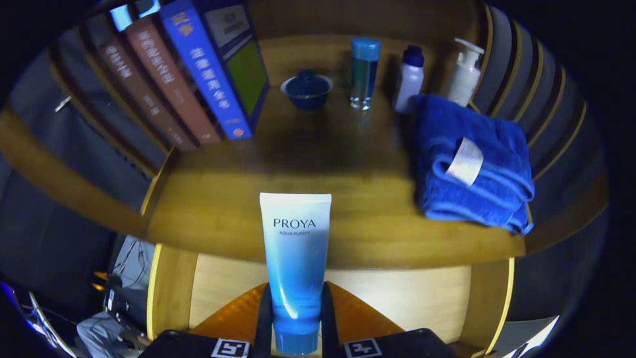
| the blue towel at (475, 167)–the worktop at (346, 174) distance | 15 cm |
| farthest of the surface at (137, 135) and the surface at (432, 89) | the surface at (432, 89) |
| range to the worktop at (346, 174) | 26 cm |
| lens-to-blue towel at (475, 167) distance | 17 cm |
